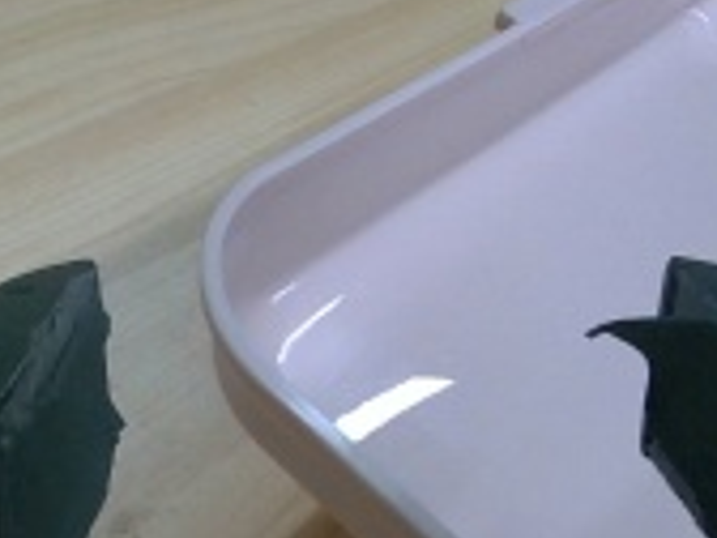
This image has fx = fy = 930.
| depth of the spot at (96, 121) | 10.3 in |
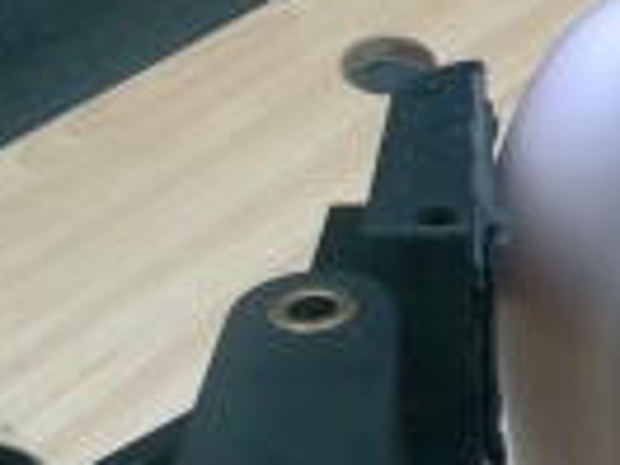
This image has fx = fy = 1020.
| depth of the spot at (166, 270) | 17.5 in |
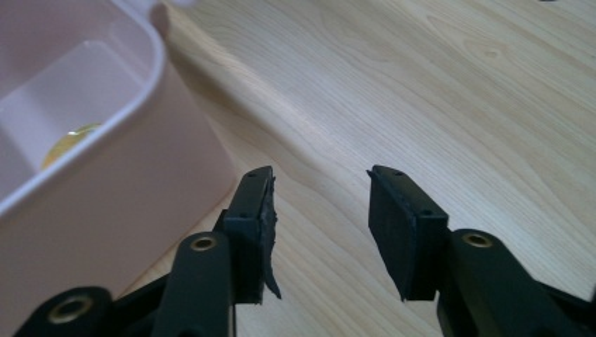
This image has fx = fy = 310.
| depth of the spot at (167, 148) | 5.4 in |
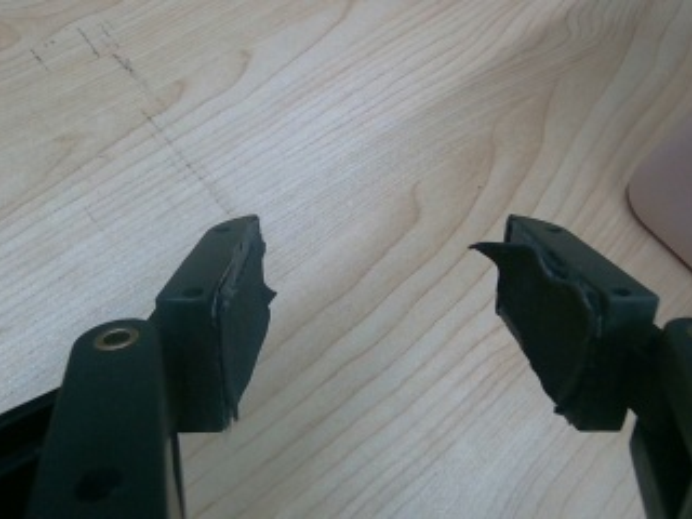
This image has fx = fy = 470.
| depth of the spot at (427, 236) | 7.5 in |
